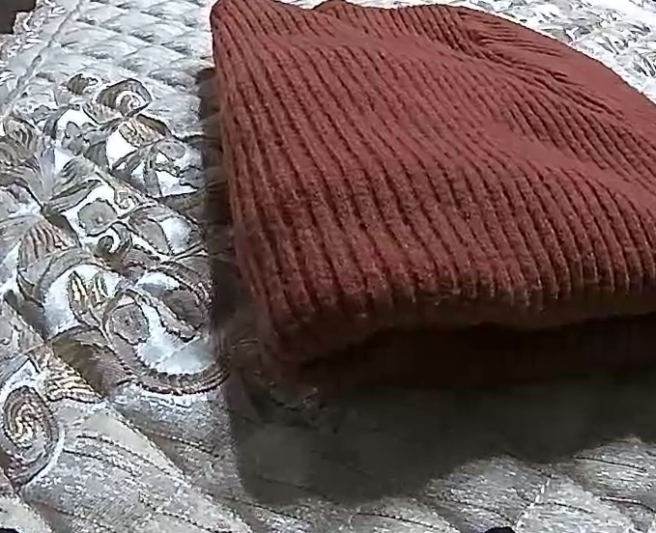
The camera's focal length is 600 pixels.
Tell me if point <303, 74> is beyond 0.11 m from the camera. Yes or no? Yes.
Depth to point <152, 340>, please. 0.146 m.
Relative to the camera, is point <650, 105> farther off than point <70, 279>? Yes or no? Yes.
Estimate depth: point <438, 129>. 0.152 m.
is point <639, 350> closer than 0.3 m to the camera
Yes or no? Yes.
